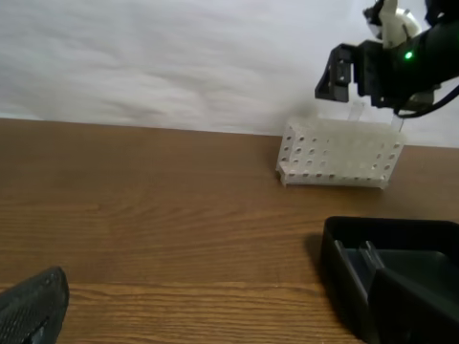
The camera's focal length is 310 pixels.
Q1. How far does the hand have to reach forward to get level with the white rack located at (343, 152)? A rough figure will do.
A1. 374 millimetres

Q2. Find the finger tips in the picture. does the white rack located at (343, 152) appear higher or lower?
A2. higher

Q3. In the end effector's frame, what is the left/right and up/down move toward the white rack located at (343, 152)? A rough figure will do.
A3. right: 184 millimetres, down: 108 millimetres

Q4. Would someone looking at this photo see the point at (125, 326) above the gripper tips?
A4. no

